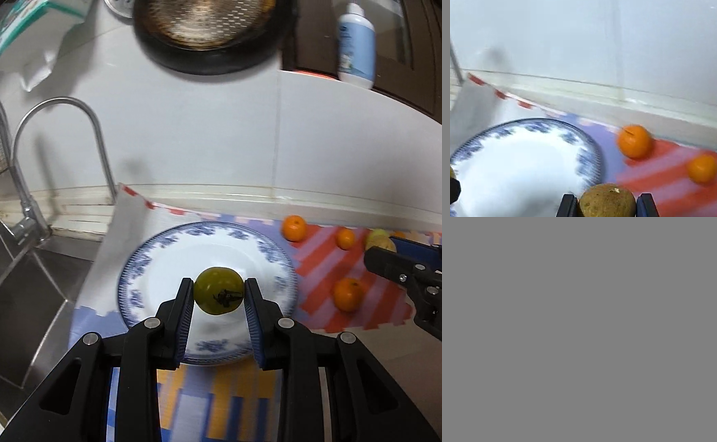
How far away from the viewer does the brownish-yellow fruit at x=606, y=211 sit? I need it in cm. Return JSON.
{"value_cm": 10.4}
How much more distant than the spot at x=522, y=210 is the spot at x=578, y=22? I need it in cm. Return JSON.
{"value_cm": 6.1}
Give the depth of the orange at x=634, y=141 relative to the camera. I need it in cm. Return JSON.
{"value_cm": 28.6}
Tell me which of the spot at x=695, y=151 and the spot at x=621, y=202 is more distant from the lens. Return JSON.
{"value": "spot at x=695, y=151"}
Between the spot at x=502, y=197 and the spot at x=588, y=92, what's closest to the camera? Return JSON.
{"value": "spot at x=502, y=197"}
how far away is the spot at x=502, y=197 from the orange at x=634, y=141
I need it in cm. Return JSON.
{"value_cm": 16.7}
